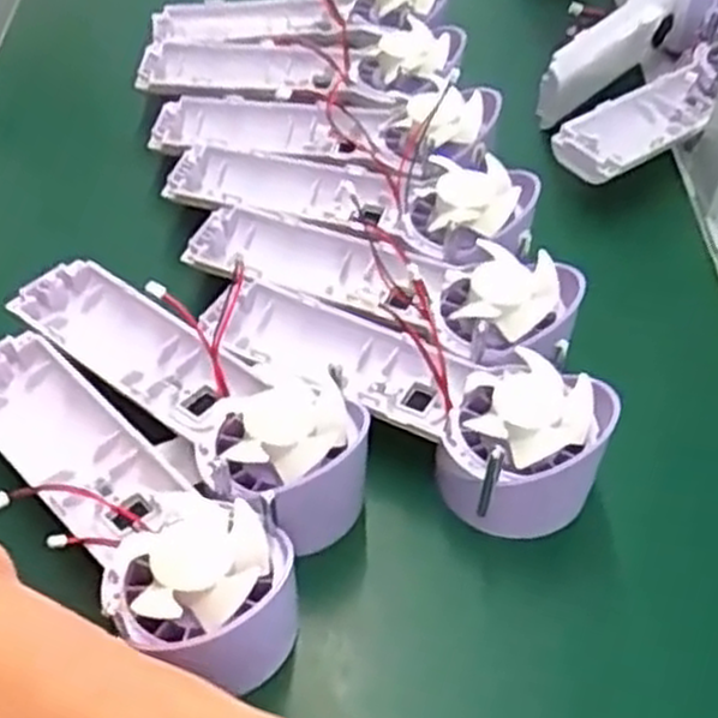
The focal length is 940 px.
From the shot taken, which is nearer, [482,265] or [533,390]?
[533,390]

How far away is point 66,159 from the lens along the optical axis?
3.980 ft

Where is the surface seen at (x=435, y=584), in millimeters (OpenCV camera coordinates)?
(31, 91, 369)

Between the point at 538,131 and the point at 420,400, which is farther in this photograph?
the point at 538,131

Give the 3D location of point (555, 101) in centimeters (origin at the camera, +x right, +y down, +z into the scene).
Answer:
(10.8, -13.9, 53.5)

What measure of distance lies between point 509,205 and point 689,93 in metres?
0.172

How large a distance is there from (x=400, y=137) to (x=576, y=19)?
6.59 inches

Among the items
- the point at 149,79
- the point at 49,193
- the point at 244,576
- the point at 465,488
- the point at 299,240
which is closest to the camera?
the point at 244,576

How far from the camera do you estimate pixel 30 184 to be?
4.098 feet

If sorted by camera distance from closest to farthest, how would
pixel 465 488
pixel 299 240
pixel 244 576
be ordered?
pixel 244 576 < pixel 465 488 < pixel 299 240

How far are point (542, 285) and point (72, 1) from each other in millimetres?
896

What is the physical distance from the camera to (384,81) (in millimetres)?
513

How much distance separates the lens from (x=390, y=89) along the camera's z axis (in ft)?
1.653

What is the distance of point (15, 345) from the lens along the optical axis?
0.386m

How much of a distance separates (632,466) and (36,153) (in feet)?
3.391

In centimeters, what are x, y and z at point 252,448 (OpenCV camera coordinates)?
(-3.7, 3.2, 32.8)

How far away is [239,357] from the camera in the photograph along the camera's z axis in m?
0.383

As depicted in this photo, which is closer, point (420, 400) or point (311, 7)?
point (420, 400)

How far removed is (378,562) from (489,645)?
55 millimetres

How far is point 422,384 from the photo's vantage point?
38.3 centimetres

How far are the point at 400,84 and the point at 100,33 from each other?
2.308ft

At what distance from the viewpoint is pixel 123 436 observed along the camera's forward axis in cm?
35.6

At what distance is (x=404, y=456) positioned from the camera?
0.383 metres
